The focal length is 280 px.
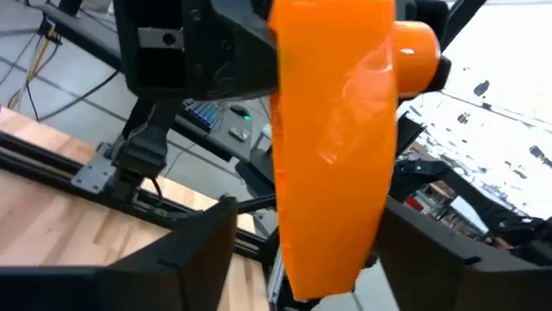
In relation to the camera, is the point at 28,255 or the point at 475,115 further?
the point at 475,115

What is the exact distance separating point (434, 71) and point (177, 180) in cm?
238.6

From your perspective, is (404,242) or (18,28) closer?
(404,242)

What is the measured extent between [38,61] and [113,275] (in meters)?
1.33

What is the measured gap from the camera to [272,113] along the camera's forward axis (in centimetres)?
9.6

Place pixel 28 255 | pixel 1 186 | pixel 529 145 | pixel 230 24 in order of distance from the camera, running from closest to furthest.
pixel 230 24 → pixel 28 255 → pixel 1 186 → pixel 529 145

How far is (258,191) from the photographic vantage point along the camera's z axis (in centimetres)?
192.5

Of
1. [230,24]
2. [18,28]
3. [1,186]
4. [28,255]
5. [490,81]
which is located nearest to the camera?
[230,24]

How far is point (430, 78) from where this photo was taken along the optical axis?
95mm

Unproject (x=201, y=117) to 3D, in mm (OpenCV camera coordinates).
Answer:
(-278, -148, 1008)

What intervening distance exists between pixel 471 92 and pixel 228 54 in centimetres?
452.5

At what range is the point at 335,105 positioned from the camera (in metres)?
0.08

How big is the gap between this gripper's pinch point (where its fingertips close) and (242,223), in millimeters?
688

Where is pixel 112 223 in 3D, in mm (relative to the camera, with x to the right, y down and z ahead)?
(-313, 123, 523)

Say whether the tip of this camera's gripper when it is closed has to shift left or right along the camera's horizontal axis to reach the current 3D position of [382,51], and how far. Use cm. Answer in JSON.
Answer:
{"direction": "right", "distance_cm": 2.1}

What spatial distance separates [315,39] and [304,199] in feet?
0.16

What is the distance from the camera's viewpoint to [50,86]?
2.27 m

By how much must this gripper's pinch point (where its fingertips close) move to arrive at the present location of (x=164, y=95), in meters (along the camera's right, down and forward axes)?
(-0.070, -0.052, 0.038)

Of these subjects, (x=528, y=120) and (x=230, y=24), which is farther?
(x=528, y=120)

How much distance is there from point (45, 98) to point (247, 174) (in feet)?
5.57

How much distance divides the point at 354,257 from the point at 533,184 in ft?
14.29

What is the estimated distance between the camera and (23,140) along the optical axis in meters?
0.53

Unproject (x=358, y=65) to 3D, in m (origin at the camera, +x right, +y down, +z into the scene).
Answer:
(0.024, -0.027, 0.082)

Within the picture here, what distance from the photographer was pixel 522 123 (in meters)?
3.33

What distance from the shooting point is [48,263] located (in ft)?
1.31

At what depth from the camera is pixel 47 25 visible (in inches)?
34.78

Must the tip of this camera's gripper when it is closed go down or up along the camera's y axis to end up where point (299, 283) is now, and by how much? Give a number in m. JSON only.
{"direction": "down", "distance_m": 0.026}
